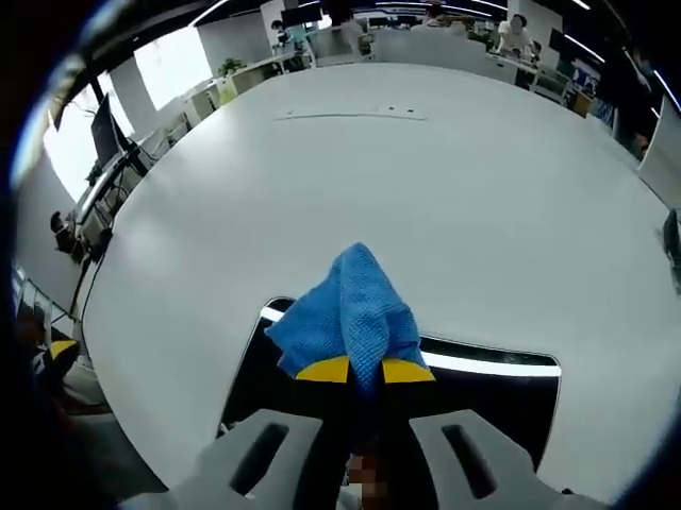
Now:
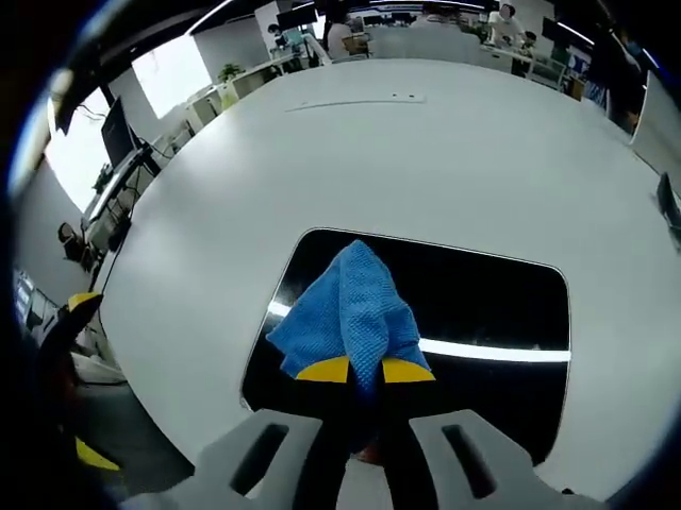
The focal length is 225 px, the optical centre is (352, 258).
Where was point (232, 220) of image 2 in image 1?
[203, 260]
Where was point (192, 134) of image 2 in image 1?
[188, 128]
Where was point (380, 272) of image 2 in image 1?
moved
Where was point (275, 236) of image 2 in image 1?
[244, 291]
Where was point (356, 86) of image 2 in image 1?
[353, 94]
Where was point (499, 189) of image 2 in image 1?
[505, 245]
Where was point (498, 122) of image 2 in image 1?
[508, 149]
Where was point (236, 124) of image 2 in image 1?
[223, 131]
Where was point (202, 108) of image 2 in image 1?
[201, 102]
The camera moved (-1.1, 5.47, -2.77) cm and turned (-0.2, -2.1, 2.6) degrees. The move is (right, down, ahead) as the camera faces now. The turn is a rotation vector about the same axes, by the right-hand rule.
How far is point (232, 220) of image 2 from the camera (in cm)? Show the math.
Same point in image 1: (203, 260)
Lens distortion: too large to triangulate
Depth ≈ 24.0 cm
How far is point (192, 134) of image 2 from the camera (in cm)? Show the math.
Same point in image 1: (188, 128)
Lens distortion: too large to triangulate
Depth ≈ 346.2 cm
